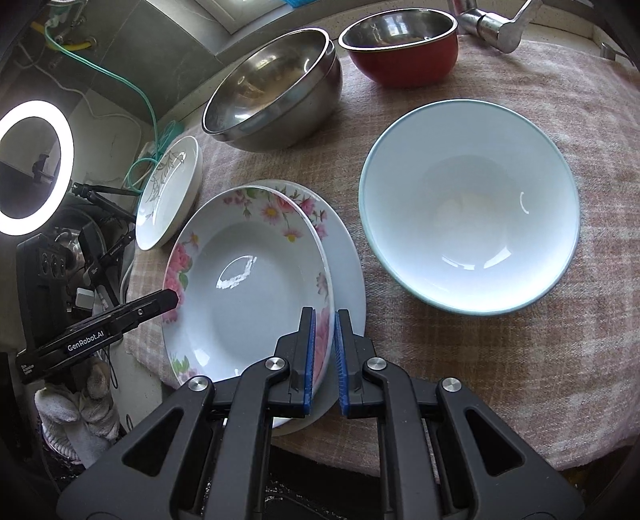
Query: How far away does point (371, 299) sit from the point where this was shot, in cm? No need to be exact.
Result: roughly 16cm
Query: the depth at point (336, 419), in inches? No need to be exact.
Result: roughly 6in
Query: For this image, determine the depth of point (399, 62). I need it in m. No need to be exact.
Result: roughly 0.14m
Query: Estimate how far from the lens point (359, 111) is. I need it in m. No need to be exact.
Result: roughly 0.20m
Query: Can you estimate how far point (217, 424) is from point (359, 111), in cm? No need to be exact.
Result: roughly 24cm
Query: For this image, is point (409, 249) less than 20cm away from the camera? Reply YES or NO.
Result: YES
